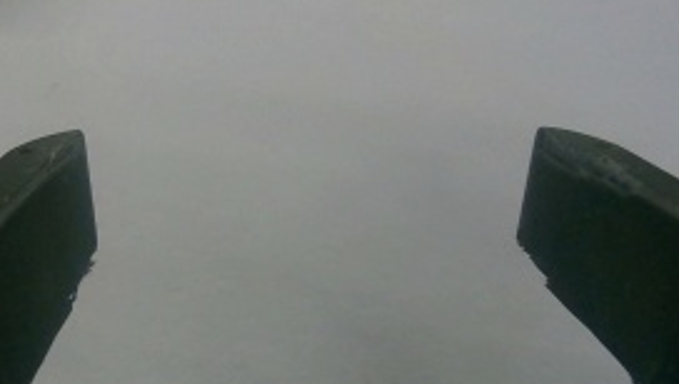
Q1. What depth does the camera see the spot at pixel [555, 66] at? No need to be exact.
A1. 19 cm

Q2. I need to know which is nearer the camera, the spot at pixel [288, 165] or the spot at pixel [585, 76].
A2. The spot at pixel [288, 165]

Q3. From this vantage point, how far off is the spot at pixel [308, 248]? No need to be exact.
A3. 15 cm

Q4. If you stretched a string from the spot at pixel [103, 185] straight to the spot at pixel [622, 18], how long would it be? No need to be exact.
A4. 19 cm

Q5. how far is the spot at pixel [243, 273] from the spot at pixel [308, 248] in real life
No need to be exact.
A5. 2 cm

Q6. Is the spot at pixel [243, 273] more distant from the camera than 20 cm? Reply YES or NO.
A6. NO

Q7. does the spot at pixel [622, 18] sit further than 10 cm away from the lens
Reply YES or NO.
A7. YES

